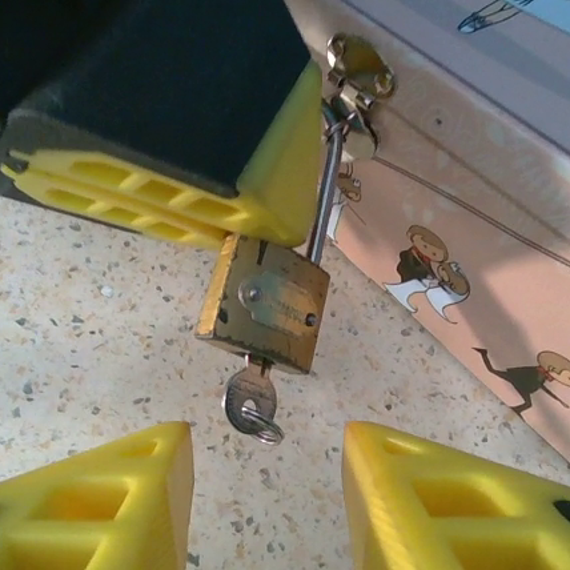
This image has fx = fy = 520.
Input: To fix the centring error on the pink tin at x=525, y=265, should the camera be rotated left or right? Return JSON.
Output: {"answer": "right"}
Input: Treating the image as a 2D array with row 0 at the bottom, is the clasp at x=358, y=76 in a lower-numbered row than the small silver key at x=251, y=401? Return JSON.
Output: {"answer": "no"}
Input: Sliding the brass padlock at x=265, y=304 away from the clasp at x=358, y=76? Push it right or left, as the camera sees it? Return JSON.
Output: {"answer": "left"}
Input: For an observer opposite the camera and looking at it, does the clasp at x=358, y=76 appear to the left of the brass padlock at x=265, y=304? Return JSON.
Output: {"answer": "yes"}
